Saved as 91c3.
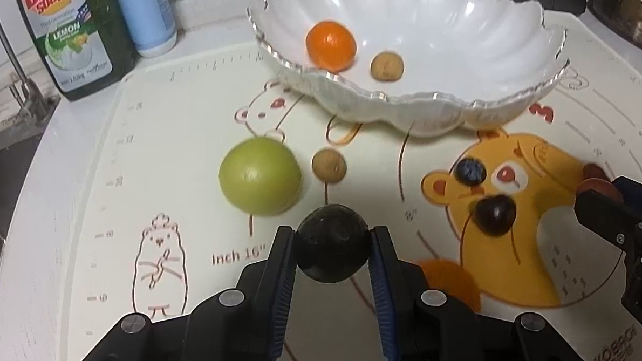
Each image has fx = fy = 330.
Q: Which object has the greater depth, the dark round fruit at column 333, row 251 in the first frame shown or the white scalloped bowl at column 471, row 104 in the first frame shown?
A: The white scalloped bowl is deeper.
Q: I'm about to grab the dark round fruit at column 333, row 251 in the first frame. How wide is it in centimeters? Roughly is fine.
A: The dark round fruit at column 333, row 251 in the first frame: about 3 centimeters.
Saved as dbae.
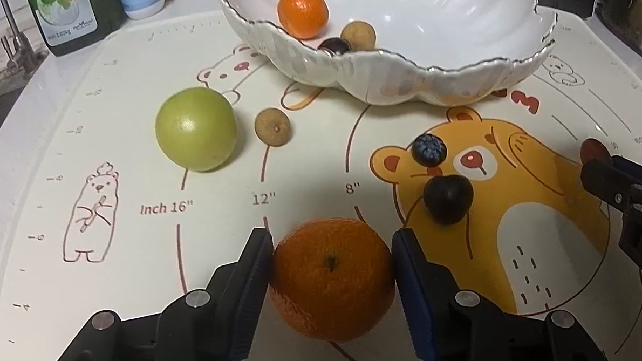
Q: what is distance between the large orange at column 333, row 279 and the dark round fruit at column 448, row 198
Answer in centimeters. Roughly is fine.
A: About 9 centimeters apart.
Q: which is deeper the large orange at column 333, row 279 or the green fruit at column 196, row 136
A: The green fruit is farther.
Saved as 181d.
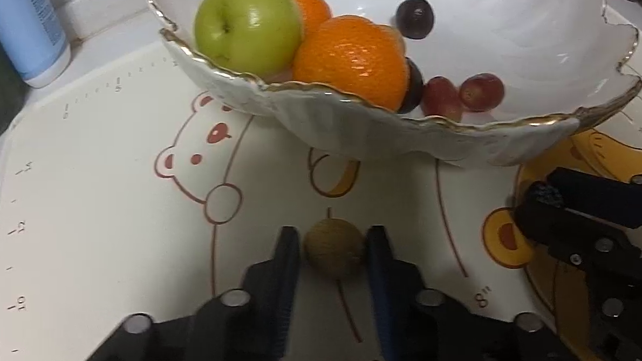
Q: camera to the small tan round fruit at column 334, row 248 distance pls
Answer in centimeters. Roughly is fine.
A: Somewhere near 11 centimeters.
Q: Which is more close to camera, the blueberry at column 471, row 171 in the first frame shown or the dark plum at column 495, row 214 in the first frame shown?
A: The dark plum.
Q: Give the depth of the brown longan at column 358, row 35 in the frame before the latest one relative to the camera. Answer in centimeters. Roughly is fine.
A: It's roughly 25 centimeters from the lens.
